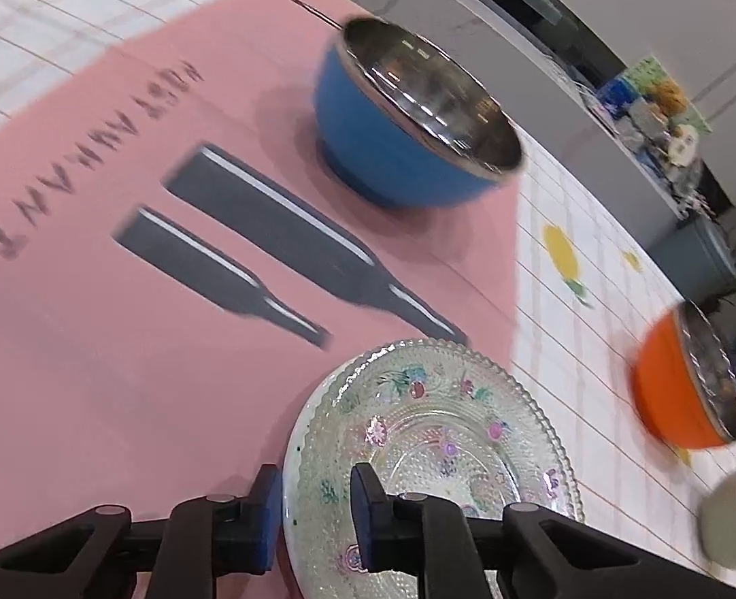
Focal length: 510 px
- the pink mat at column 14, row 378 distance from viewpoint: 14 cm.
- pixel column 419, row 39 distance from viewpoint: 30 cm.
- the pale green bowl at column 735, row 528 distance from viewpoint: 31 cm.
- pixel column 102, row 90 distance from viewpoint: 22 cm.
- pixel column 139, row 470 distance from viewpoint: 15 cm.
